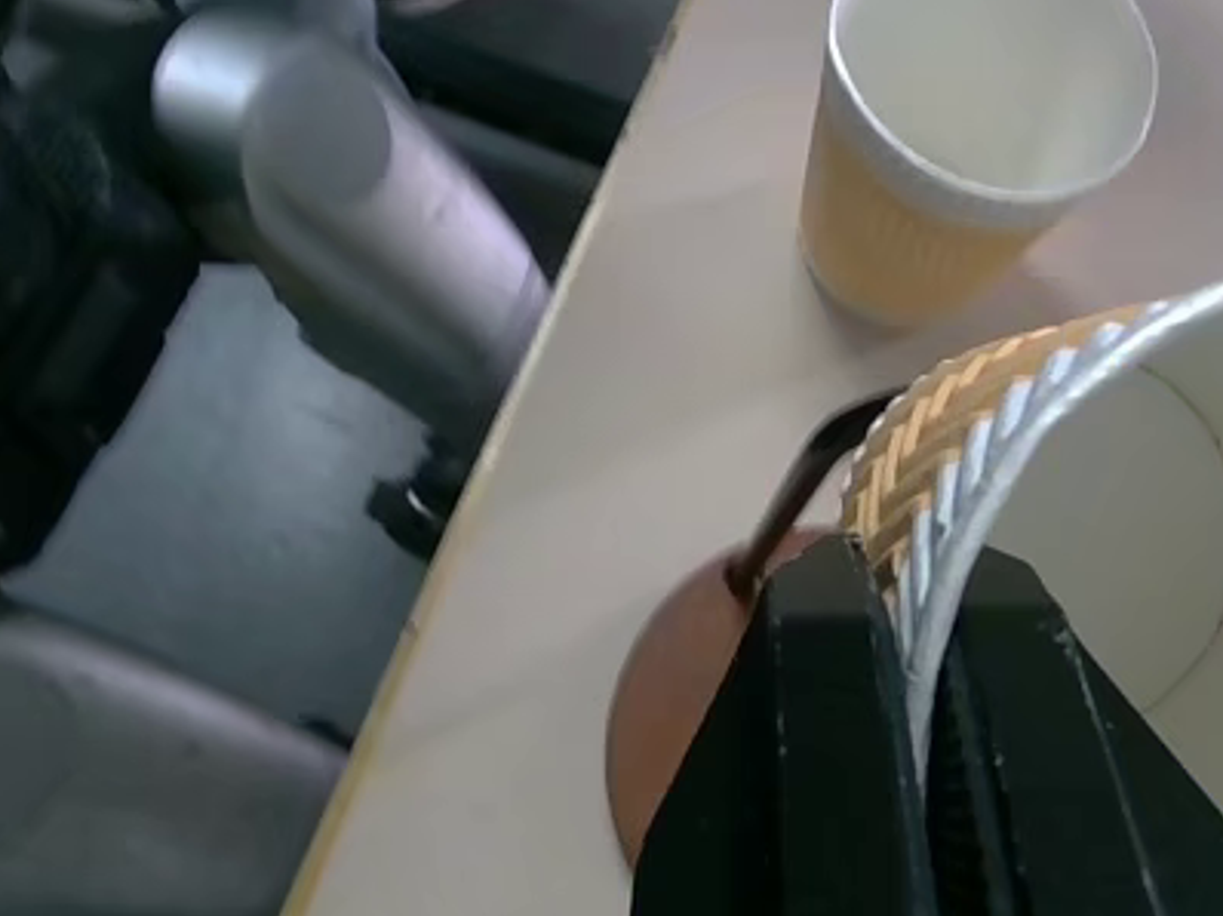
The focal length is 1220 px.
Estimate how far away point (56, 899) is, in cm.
41.2
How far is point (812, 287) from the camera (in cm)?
33.5
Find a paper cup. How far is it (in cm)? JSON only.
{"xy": [987, 93], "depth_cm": 31.6}
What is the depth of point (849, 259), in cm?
30.6
